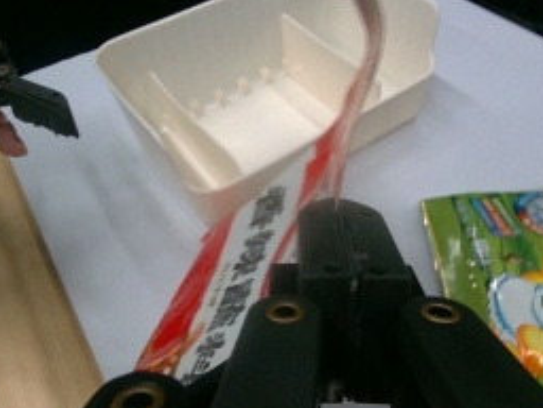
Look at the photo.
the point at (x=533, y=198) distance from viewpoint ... 306 mm
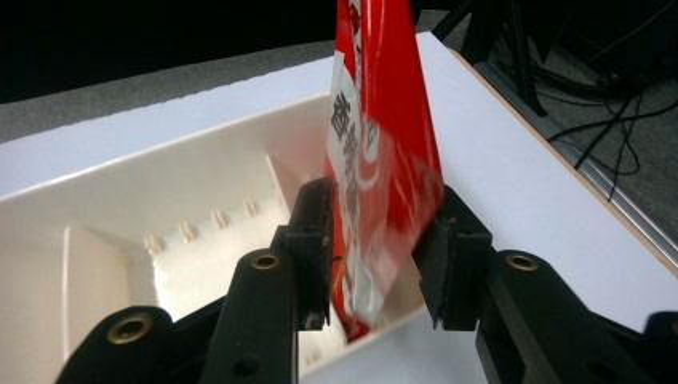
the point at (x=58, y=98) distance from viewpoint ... 1292 mm
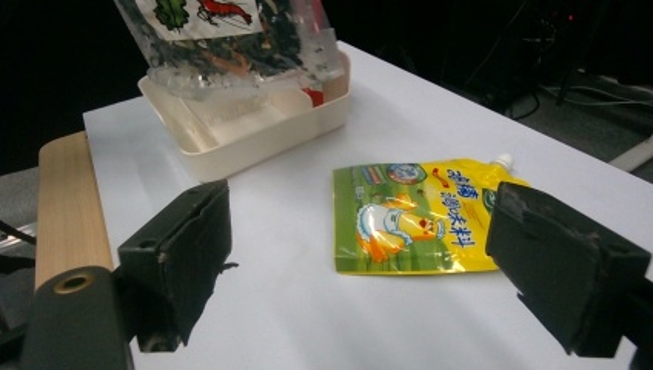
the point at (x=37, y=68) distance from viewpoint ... 1083 mm
